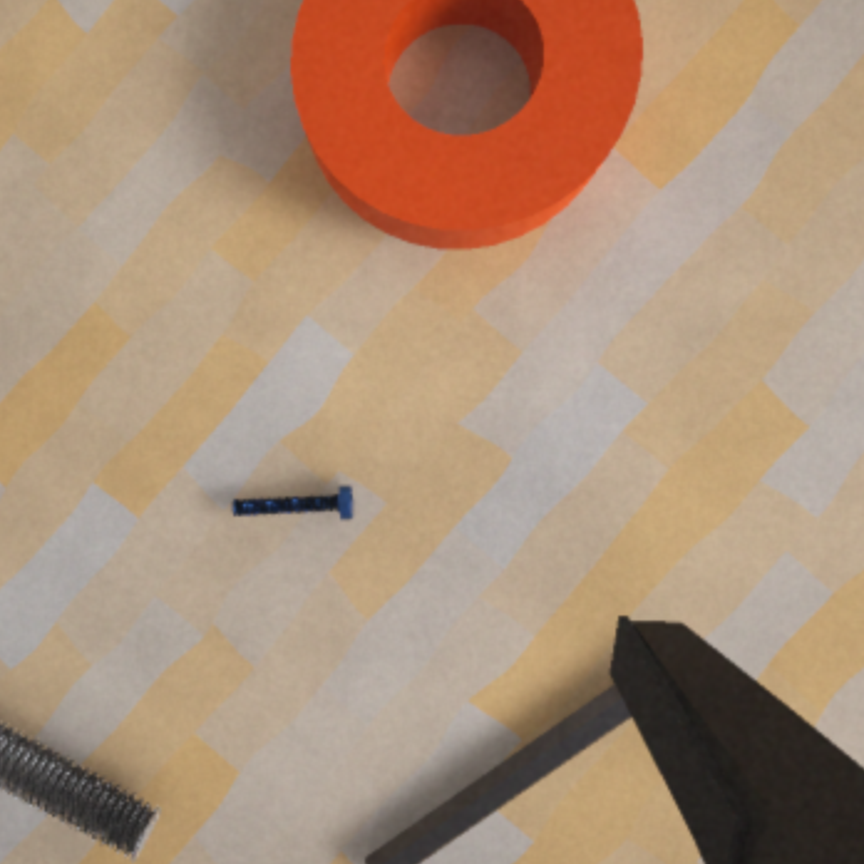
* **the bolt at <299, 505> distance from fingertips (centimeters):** 7.3
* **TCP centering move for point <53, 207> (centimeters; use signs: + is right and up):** -5.0, 4.4
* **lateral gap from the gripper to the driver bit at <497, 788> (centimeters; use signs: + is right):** 5.0
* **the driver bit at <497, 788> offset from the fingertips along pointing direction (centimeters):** 4.5
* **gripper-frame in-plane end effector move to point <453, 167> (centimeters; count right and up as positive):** 4.0, 5.5
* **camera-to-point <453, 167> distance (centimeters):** 16.1
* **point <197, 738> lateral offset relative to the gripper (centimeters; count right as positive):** -1.5
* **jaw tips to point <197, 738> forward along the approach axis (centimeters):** 6.0
